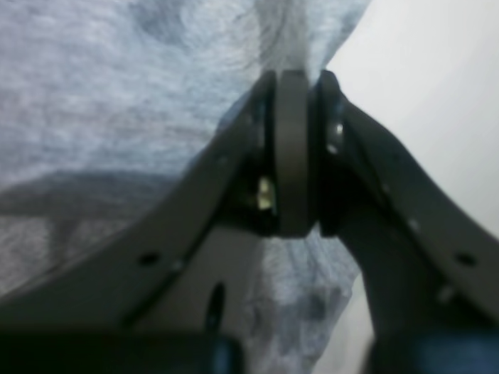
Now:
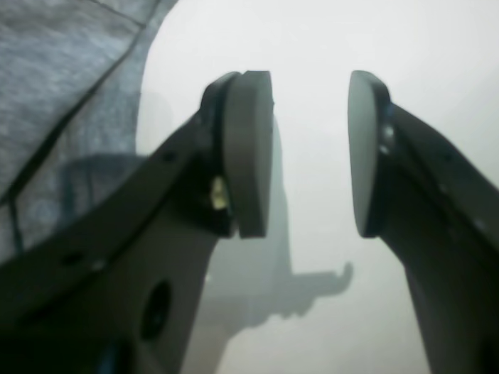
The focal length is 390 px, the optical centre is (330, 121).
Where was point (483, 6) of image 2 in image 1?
[416, 26]
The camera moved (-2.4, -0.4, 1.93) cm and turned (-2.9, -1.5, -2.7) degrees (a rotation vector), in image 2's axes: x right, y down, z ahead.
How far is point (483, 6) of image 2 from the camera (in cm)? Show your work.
In image 1: (416, 26)
Lens distortion: small
Corrected for the turn = (416, 26) rotated by (2.9, 1.5, 2.7) degrees = (433, 9)
Disparity in x = 433 − 483 = -50 px
Pixels from centre = 433 − 330 = 103 px
Depth = (focal length × move right − pixels from centre × move ahead) / disparity = (390 × (-2.4) − 103 × 1.93) / (-50) = (-936 − 198.79) / (-50) = -1134.79 / (-50) = 22.7 cm
